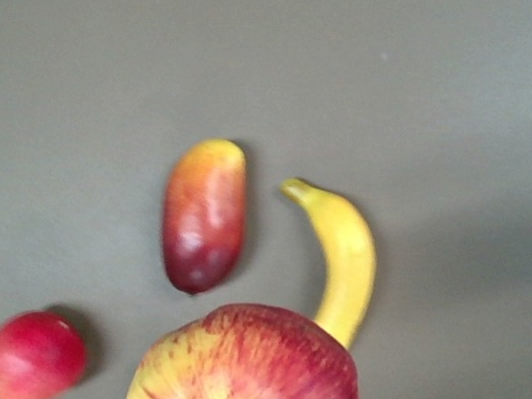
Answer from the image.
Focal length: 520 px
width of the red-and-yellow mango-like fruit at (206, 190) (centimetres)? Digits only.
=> 6.1
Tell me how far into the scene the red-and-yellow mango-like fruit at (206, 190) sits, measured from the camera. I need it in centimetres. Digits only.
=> 38.1
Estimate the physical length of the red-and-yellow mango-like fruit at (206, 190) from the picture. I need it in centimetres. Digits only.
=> 11.4
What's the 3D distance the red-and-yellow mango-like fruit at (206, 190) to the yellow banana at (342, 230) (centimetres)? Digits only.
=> 10.7
